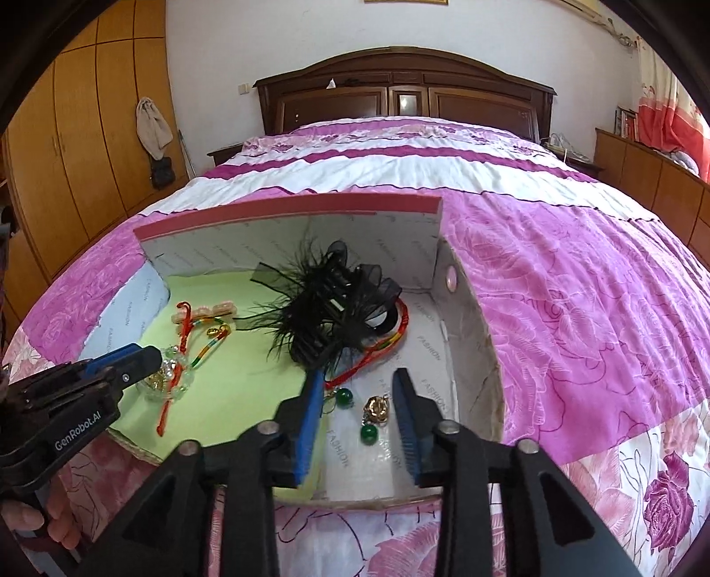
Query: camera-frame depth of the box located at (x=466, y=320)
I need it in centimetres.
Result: 14.1 cm.
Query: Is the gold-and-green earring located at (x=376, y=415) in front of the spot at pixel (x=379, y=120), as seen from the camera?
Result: Yep.
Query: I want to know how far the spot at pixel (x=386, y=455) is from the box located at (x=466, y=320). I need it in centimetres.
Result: 8.3 cm.
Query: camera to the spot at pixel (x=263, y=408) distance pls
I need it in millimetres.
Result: 148 mm.
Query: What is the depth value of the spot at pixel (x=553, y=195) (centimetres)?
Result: 41.8 cm.
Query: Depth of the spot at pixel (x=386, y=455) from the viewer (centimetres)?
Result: 12.2 cm.
